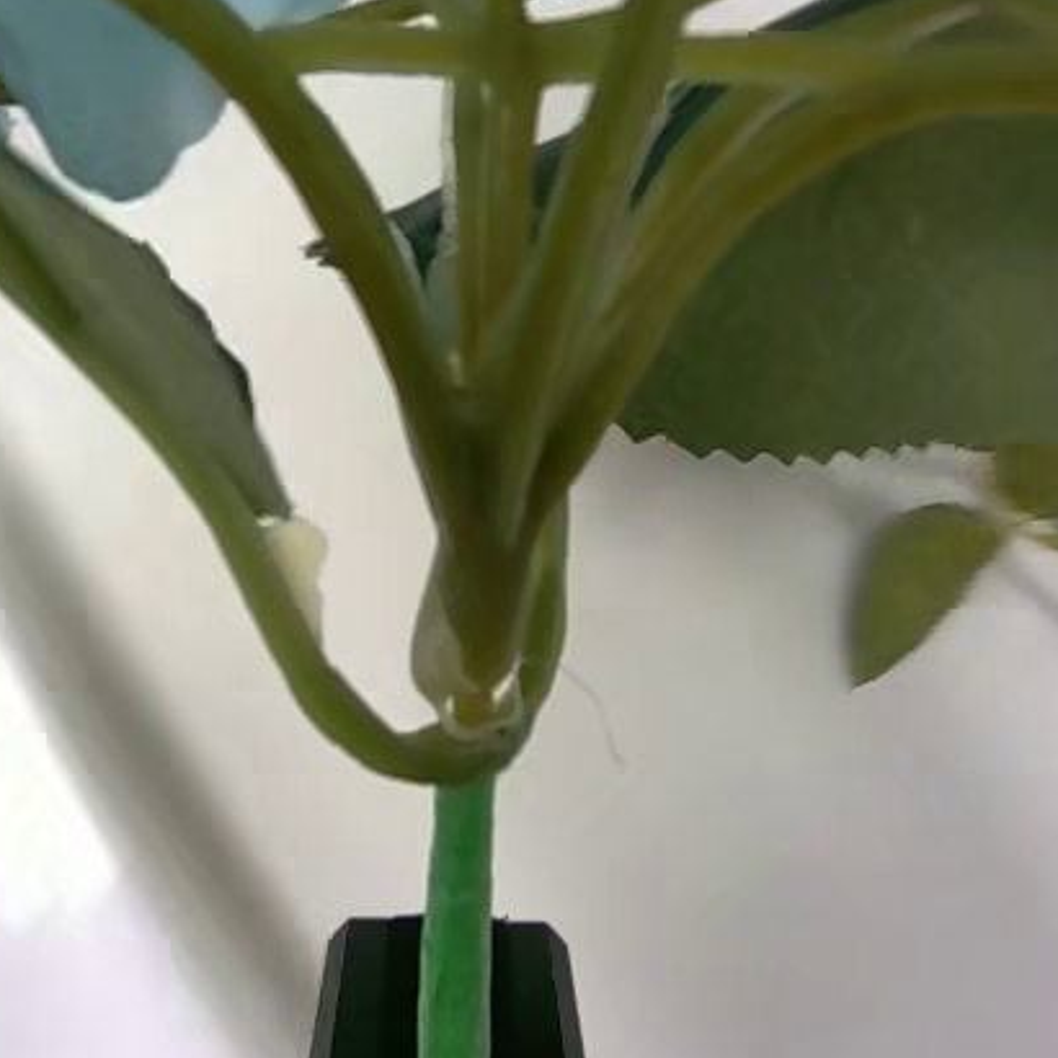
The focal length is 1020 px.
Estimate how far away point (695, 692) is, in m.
0.283
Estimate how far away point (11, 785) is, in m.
0.261
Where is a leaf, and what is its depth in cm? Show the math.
Location: (917, 574)
Edge pixels: (850, 642), (971, 509)
Apparent size = sqrt((971 - 850)^2 + (642 - 509)^2) = 180 px
True size: about 5.4 cm
Distance = focal length * true size / apparent size = 1020 * 5.4 / 180 = 30.6 cm
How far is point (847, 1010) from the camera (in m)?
0.273
